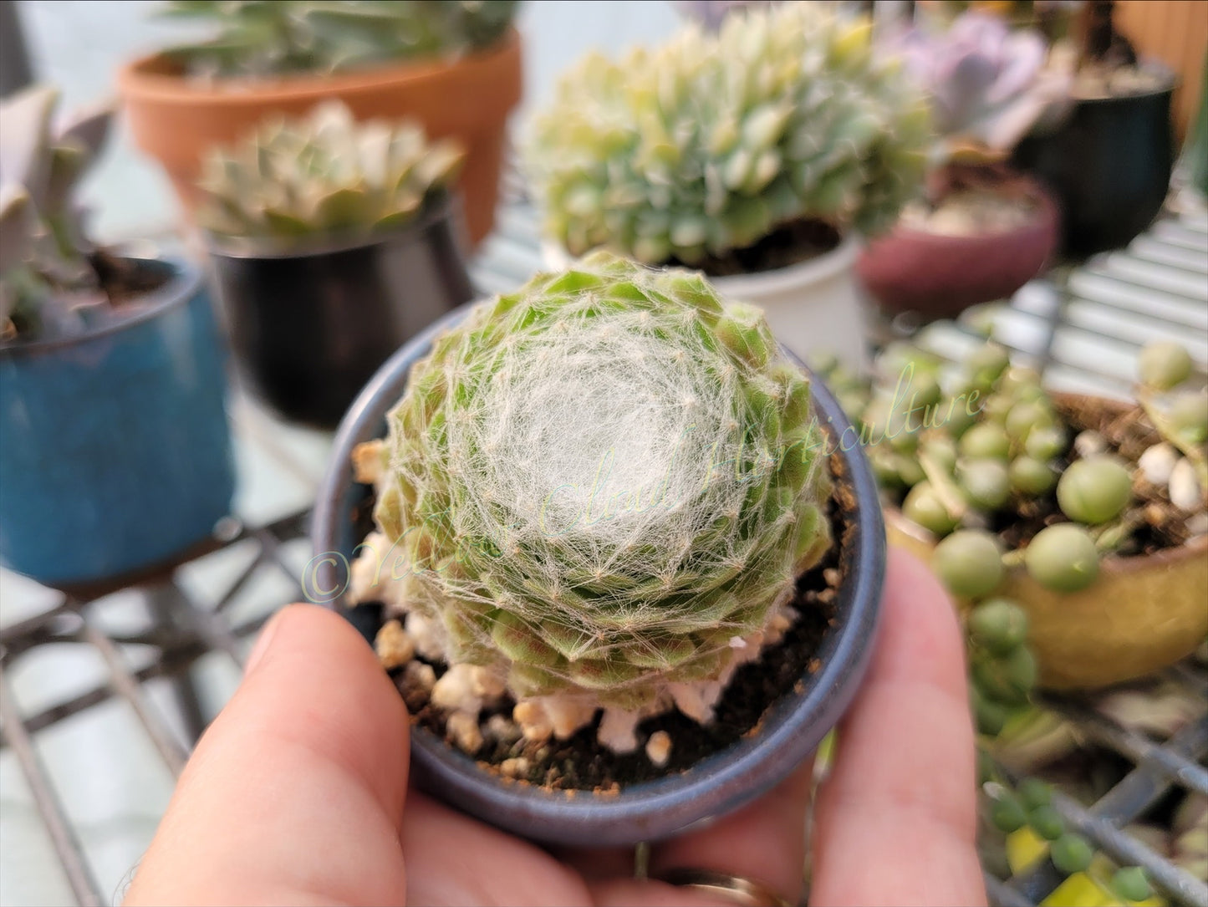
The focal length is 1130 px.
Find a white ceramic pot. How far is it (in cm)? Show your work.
Location: (797, 302)
Endpoints: (542, 247), (863, 317)
Size in the image = √((863 − 542)² + (317 − 247)²) = 329 px
Actual size ≈ 10.3 cm
Distance from the camera = focal length × actual size ÷ size in the image = 1130 × 10.3 ÷ 329 = 35.4 cm
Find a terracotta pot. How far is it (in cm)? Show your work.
Location: (368, 94)
Endpoints: (128, 113), (509, 113)
Size in the image = 509 − 128 = 381 px
Actual size ≈ 14.3 cm
Distance from the camera = focal length × actual size ÷ size in the image = 1130 × 14.3 ÷ 381 = 42.4 cm
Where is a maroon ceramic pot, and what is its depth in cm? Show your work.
Location: (958, 263)
Endpoints: (866, 287), (1057, 235)
Size in the image = √((1057 − 866)² + (287 − 235)²) = 198 px
Actual size ≈ 7.1 cm
Distance from the camera = focal length × actual size ÷ size in the image = 1130 × 7.1 ÷ 198 = 40.5 cm
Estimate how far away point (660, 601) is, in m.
0.22
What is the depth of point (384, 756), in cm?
23.1
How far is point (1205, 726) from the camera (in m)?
0.28
